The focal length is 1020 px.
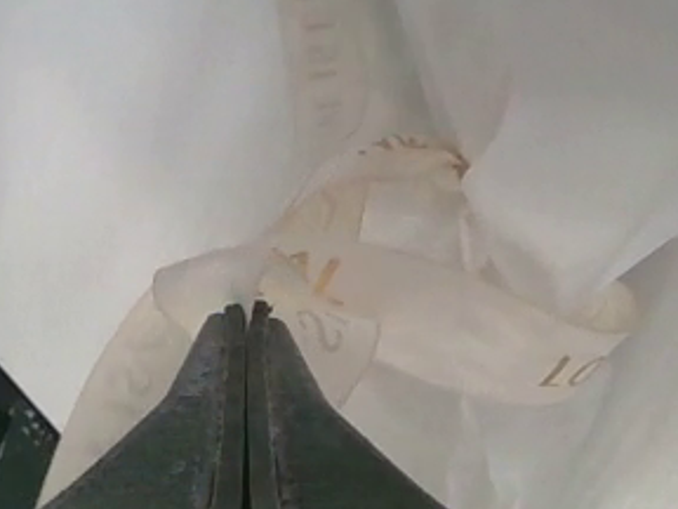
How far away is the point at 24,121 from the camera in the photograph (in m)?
0.435

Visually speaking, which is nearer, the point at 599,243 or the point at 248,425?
the point at 248,425

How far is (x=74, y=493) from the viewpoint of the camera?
84 mm

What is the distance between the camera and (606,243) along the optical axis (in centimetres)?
19.2

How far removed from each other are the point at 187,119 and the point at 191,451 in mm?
299

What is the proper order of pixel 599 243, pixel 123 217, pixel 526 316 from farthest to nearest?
pixel 123 217 → pixel 526 316 → pixel 599 243

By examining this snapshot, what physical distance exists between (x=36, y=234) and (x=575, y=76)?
1.014 feet

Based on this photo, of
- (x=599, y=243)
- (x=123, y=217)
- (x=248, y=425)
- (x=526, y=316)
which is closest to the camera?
(x=248, y=425)

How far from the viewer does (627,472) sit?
11.85 inches

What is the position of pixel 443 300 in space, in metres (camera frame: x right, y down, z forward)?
(0.023, 0.010, 0.233)

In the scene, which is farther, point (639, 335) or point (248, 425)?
point (639, 335)

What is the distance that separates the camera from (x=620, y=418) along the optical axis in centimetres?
30.1

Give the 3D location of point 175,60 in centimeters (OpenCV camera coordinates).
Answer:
(-6.3, -7.4, 37.9)

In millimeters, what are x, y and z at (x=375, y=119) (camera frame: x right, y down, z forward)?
(11, -44, 331)

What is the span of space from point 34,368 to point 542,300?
0.296 metres

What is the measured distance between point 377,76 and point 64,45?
15.5 centimetres

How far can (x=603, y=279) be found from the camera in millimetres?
201

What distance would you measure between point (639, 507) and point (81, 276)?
24.0 centimetres

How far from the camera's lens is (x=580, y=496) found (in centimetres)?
31.1

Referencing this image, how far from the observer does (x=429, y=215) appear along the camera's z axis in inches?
9.14

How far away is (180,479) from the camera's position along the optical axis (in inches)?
3.37

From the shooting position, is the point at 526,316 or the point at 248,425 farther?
the point at 526,316

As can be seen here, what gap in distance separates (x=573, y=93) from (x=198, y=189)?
0.216m
